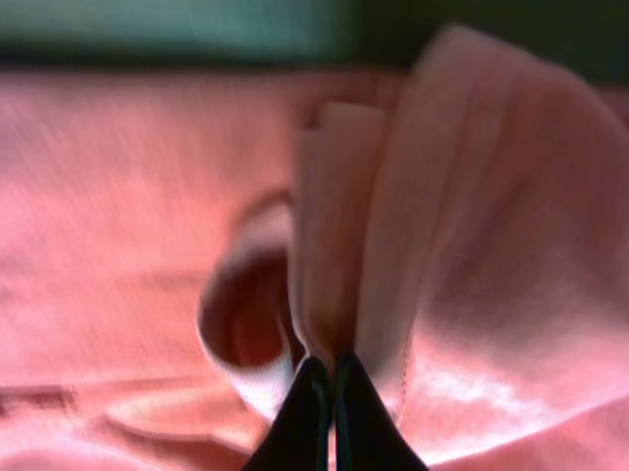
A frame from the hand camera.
point <157, 219> depth from viewpoint (cm): 9.5
measured depth of point <291, 66> (cm): 9.7
point <119, 127> distance from viewpoint (cm): 8.8
point <378, 26> distance to camera (cm): 9.2
distance from point <291, 66> to point <223, 37> (cm): 1.6
dist point <119, 127> to point <378, 26> (cm): 5.9
